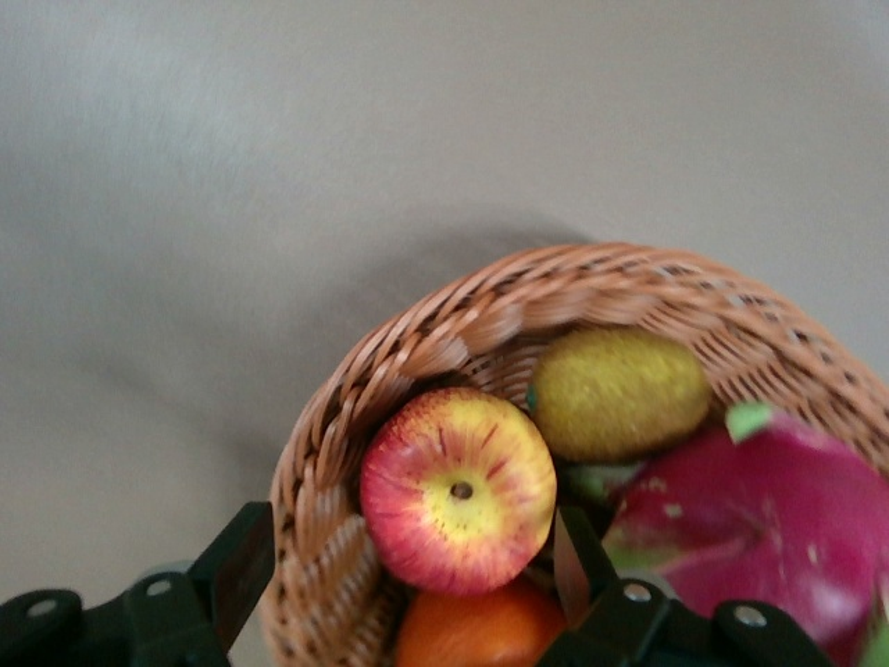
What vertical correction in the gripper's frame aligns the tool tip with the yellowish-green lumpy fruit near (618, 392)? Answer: Up 4.2 centimeters
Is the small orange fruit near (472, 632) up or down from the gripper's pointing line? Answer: Down
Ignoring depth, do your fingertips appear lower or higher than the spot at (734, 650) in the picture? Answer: Higher
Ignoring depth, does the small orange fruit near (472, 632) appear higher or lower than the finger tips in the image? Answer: Lower
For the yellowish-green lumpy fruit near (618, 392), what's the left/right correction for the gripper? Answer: Right 6.9 centimeters
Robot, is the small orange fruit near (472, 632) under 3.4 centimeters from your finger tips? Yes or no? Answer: No
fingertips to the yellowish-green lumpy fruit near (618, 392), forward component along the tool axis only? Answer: Approx. 2.6 centimeters
